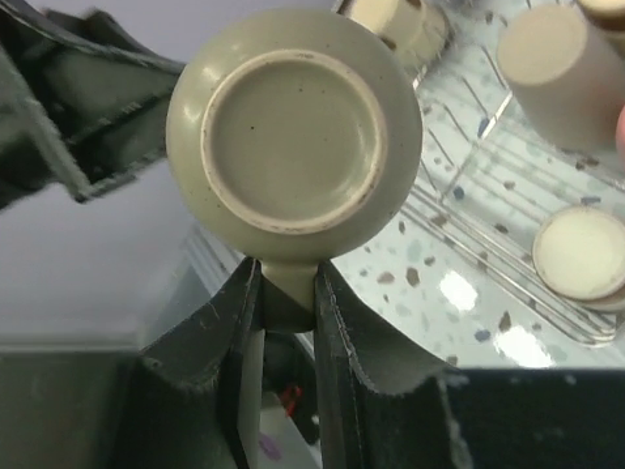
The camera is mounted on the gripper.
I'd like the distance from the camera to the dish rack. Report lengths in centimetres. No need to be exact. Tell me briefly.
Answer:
Close to 52 cm.
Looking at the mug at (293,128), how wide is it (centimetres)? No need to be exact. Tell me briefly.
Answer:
The mug at (293,128): about 6 cm.
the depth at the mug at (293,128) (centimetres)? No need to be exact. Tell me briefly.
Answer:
It's roughly 11 cm from the lens.
